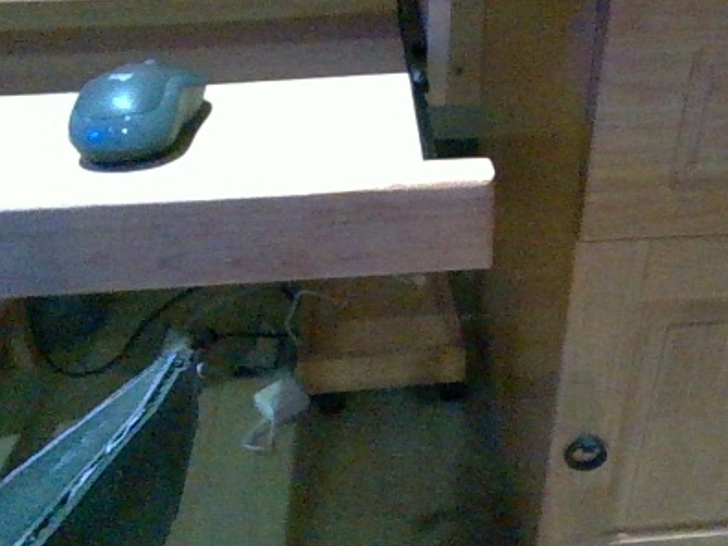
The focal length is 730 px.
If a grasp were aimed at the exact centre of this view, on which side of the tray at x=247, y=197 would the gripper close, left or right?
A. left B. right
B.
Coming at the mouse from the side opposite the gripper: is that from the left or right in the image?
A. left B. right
A.
